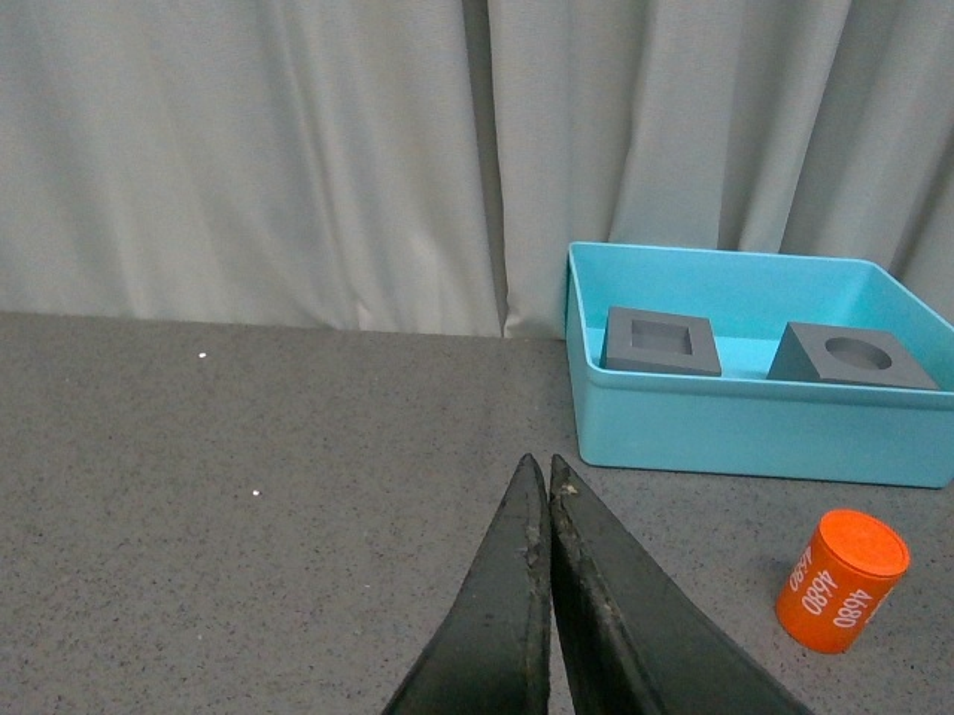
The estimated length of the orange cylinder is 0.091 m.
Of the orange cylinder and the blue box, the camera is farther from the blue box.
